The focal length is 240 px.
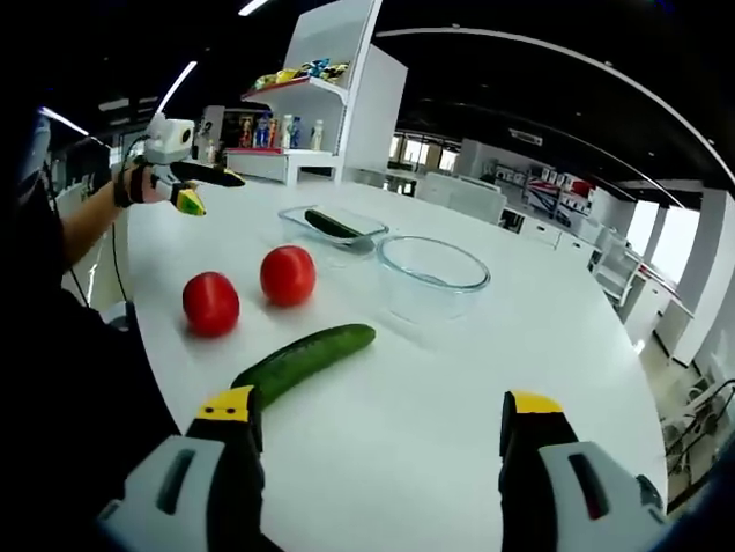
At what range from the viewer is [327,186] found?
113.2cm

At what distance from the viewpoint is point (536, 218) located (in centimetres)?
195.4

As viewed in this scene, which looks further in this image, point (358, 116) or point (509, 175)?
point (509, 175)

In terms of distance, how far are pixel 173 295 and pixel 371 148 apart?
328.8 cm

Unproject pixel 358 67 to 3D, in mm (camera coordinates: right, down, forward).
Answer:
(-70, -1152, 985)

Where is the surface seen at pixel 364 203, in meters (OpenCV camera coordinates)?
(-0.012, -0.272, 0.884)

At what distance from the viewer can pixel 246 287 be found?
315 millimetres

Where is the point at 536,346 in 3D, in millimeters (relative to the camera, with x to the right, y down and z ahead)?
(246, 104, 283)

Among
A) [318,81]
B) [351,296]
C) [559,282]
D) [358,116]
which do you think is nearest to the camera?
[351,296]

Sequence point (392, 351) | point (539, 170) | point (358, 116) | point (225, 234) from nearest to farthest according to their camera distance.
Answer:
point (392, 351), point (225, 234), point (358, 116), point (539, 170)

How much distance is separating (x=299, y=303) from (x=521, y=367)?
0.971 feet

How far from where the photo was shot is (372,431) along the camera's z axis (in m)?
0.170

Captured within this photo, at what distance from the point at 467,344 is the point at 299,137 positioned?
1447 mm

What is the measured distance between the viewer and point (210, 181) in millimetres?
310

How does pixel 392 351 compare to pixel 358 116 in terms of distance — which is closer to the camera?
pixel 392 351

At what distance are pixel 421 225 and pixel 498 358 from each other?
0.542m

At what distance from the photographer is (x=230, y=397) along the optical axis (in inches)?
3.38

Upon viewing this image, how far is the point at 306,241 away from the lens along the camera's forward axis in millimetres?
483

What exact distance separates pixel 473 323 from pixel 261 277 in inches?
11.44

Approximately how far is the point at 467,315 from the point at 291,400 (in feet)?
0.874

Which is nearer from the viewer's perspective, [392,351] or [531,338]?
[392,351]

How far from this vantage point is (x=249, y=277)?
340mm

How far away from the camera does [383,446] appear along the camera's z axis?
15.8cm
